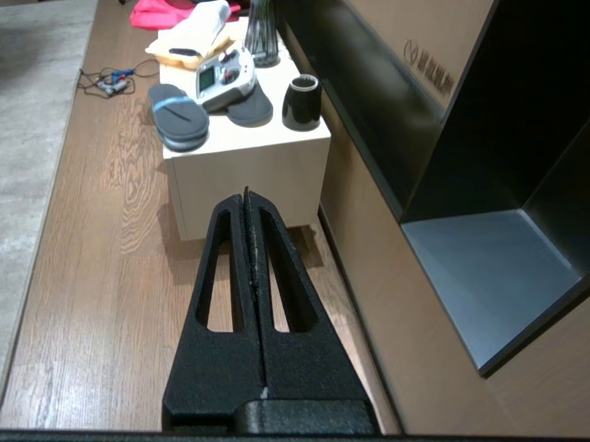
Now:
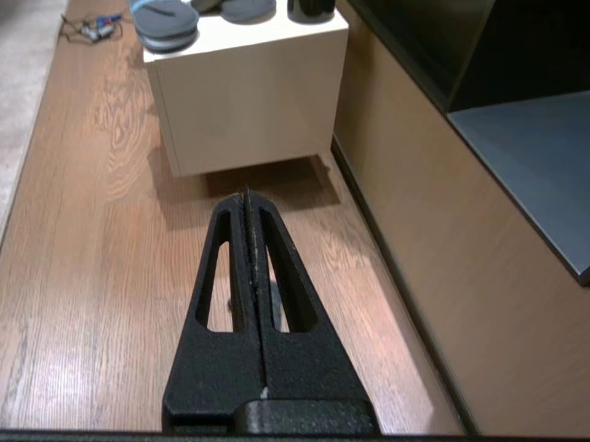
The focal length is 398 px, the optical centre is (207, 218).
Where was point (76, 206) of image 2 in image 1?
[94, 258]
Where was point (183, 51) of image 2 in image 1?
[196, 151]
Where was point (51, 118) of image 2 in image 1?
[71, 171]
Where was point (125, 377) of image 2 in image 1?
[136, 416]
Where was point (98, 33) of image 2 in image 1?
[113, 88]
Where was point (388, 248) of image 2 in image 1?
[361, 311]
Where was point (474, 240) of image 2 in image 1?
[420, 324]
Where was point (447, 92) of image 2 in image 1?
[403, 204]
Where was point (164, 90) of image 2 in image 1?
[179, 178]
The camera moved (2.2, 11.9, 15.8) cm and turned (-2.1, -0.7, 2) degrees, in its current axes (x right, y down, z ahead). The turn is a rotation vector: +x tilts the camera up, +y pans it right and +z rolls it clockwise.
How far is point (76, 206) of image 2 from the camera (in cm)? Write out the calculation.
Match in image 1: (94, 258)
Lens distortion: small
Without the rotation = (94, 258) rotated by (2.1, 0.7, -2) degrees = (101, 247)
Disparity in y = 247 - 206 = 41 px
Pixels from centre = 247 - 218 = 29 px
Depth = (focal length * move down - pixels from centre * move ahead) / disparity = (398 * 11.9 - 29 * 15.8) / 41 = (4736.2 - 458.2) / 41 = 4278 / 41 = 104.3 cm
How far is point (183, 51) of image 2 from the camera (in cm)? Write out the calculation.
Match in image 1: (196, 151)
Lens distortion: small
Without the rotation = (196, 151) rotated by (2.1, 0.7, -2) degrees = (198, 136)
Disparity in y = 136 - 51 = 85 px
Pixels from centre = 136 - 218 = -82 px
Depth = (focal length * move down - pixels from centre * move ahead) / disparity = (398 * 11.9 - (-82) * 15.8) / 85 = (4736.2 - (-1295.6)) / 85 = 6031.8 / 85 = 71.0 cm
